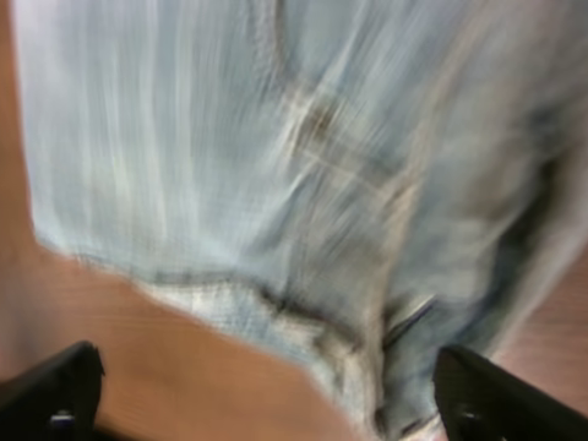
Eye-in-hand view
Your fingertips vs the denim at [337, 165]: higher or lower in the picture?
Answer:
In the picture, the fingertips appear lower than the denim at [337, 165].
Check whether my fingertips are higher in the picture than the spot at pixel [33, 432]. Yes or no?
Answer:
Yes.
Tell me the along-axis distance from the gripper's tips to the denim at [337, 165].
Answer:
122 millimeters ahead.
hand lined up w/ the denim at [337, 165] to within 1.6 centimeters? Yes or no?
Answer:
no
